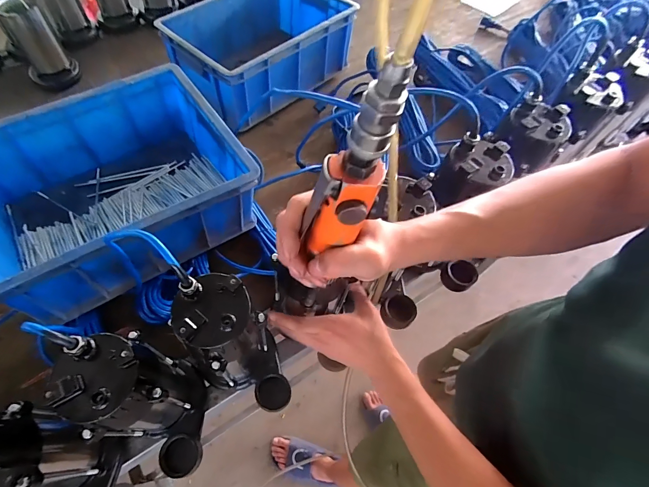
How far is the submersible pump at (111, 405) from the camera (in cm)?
40.2
